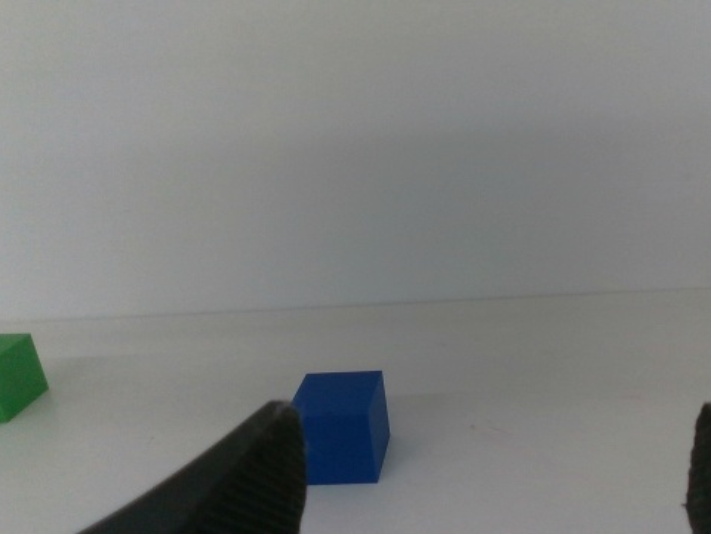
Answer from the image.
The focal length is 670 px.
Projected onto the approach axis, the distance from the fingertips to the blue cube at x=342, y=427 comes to 9 inches.
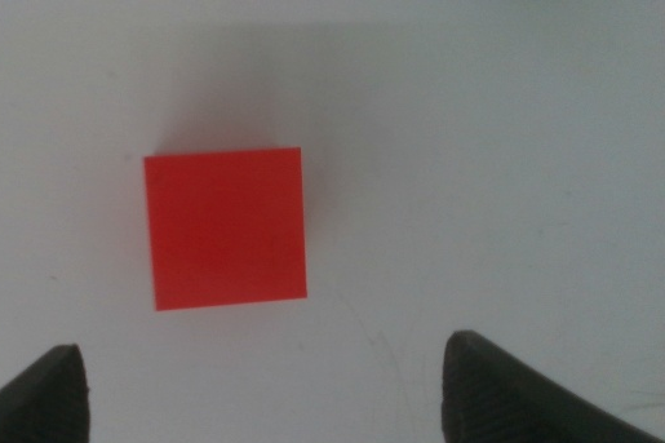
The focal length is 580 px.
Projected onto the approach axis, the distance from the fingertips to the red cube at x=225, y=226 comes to 3 inches.
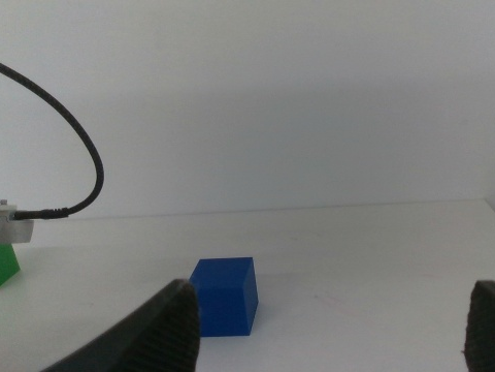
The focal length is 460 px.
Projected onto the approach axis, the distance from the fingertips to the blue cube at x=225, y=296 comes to 9 inches.
